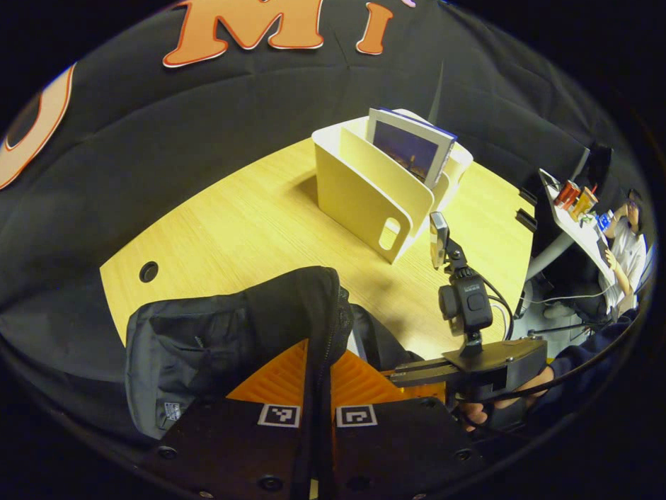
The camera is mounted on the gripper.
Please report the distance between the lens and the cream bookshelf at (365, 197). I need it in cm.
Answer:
It's roughly 35.4 centimetres from the lens.
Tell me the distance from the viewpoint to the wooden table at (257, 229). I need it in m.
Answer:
0.454 metres.
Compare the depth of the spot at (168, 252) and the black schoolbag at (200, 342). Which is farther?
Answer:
The spot at (168, 252) sits farther back.
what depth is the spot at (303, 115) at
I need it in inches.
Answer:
That's 21.6 inches.
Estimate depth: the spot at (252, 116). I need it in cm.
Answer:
Roughly 43.2 centimetres.
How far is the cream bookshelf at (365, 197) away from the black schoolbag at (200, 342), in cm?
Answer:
Around 36.1 centimetres.
